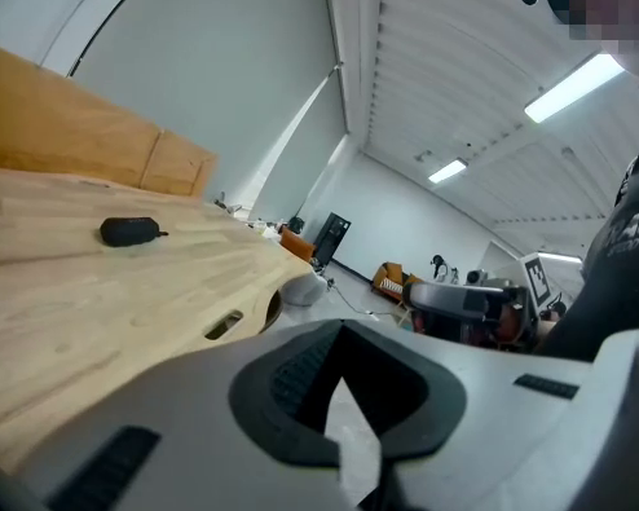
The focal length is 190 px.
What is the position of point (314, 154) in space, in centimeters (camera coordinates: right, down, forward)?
(-8.8, -149.7, 266.7)

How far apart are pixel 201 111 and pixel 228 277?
3.264 ft

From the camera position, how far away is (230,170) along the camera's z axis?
1.39 metres

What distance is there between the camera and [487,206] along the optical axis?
10.768 ft

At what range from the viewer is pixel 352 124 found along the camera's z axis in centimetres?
304.6

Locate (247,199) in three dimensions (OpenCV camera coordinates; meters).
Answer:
(-0.730, -0.544, 1.868)

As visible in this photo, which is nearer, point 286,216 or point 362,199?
point 286,216

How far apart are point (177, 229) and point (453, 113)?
292.2 centimetres

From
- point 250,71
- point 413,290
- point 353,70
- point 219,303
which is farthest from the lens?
point 353,70

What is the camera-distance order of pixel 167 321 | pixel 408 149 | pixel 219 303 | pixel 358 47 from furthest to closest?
pixel 408 149 → pixel 358 47 → pixel 219 303 → pixel 167 321

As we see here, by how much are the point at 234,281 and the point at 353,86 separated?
2.74 meters

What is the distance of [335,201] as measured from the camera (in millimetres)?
4303

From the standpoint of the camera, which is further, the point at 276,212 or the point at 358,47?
the point at 276,212

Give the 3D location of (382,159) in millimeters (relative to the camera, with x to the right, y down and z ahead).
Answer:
(1434, -2194, 3998)

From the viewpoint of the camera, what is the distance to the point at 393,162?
397.9 cm

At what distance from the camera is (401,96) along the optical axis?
6.426ft

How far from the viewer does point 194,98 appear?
29.14 inches

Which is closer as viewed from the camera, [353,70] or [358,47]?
[358,47]

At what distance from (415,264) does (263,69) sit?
463.4 centimetres

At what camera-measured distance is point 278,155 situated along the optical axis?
1.86 meters

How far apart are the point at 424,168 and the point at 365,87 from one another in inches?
89.93

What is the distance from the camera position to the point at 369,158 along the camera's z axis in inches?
161.86

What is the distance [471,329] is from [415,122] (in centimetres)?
326.8
